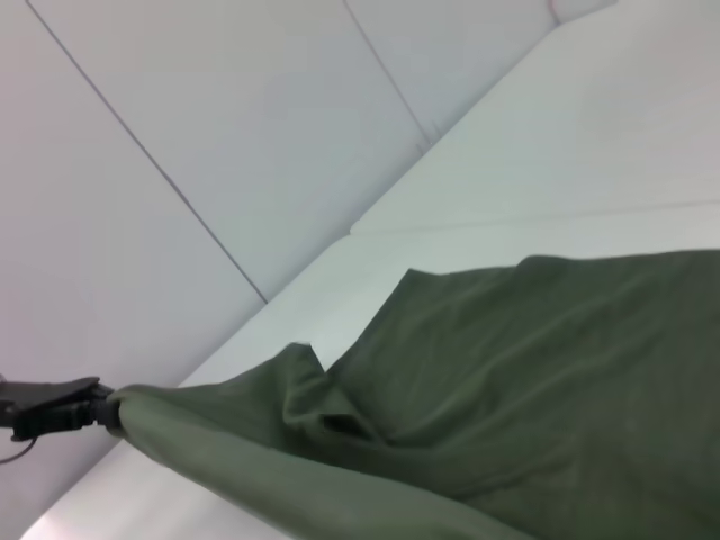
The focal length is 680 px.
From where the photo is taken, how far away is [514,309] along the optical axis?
566 mm

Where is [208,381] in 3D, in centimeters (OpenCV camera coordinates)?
(-20.3, 13.9, 88.1)

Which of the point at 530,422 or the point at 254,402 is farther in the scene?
the point at 254,402

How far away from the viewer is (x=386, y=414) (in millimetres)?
550

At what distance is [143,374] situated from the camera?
935 millimetres

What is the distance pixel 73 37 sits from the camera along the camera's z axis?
86.8cm

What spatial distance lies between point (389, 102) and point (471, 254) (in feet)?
1.645

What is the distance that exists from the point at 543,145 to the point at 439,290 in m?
0.281

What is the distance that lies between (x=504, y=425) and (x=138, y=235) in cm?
63.2

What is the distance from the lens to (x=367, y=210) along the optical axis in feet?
3.488

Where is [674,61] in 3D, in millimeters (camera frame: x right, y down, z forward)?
(358, -247, 801)

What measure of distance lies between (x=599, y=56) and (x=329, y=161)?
421mm

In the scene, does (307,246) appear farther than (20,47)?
Yes

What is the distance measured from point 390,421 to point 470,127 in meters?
0.658

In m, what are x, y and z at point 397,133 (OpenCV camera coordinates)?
(0.052, -0.235, 1.140)

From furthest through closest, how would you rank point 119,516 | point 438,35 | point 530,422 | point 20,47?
point 438,35 > point 20,47 > point 119,516 > point 530,422

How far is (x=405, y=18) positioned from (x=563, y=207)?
1.962ft

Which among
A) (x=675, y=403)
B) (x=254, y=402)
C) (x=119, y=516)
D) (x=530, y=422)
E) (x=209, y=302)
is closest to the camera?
(x=675, y=403)

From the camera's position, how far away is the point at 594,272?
54.2cm

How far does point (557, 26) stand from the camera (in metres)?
1.273

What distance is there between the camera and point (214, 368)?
0.907 meters

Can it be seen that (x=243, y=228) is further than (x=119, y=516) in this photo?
Yes

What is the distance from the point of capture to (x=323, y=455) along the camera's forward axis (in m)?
0.546
